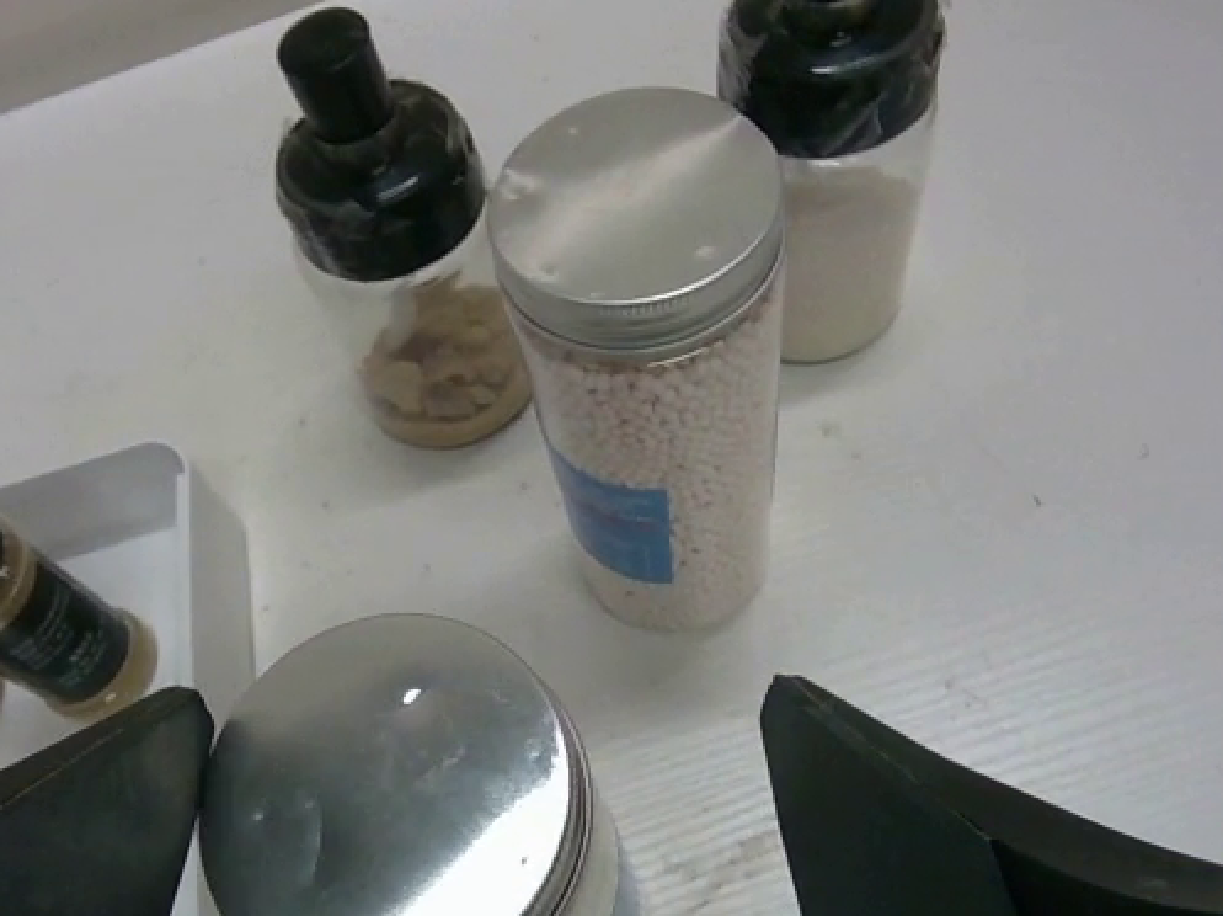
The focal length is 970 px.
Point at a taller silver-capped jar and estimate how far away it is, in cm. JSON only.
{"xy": [636, 208], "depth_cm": 18.2}
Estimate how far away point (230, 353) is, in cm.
39.5
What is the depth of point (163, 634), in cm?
33.7
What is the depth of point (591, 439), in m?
0.214
